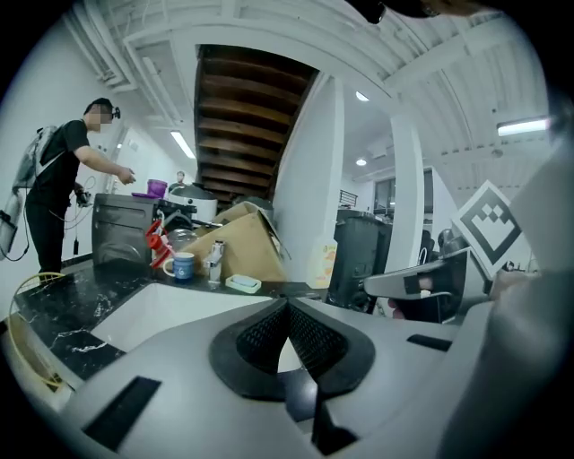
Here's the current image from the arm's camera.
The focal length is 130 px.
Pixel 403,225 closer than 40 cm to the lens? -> no
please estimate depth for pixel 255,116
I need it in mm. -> 1377 mm
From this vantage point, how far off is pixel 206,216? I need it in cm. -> 136.0 cm
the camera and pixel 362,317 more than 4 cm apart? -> yes
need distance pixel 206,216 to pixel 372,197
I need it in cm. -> 419.2 cm
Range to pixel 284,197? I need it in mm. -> 2015 mm
